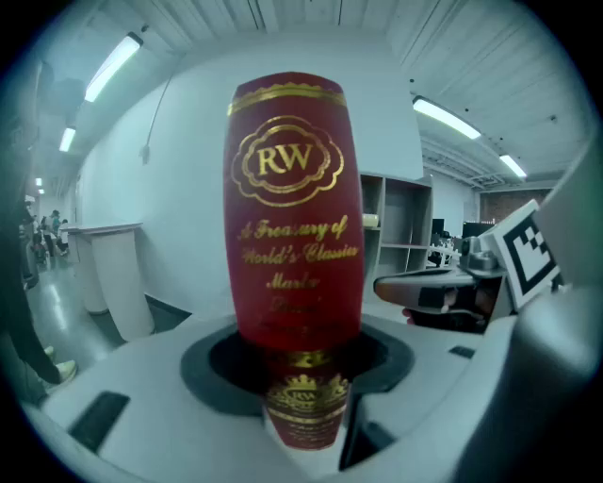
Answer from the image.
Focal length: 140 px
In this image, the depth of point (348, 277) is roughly 6.6 cm.
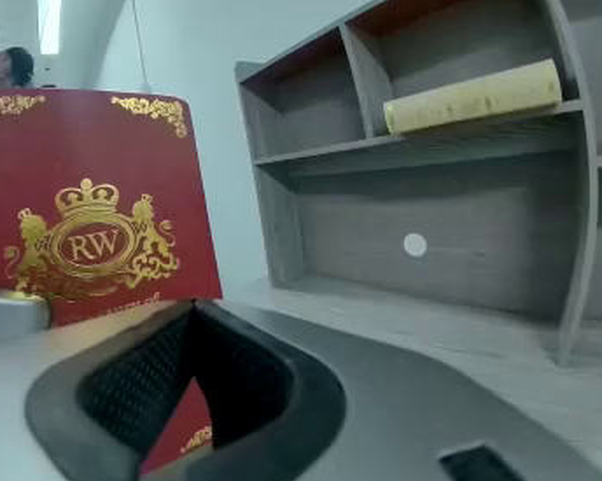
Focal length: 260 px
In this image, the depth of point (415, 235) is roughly 58.4 cm.
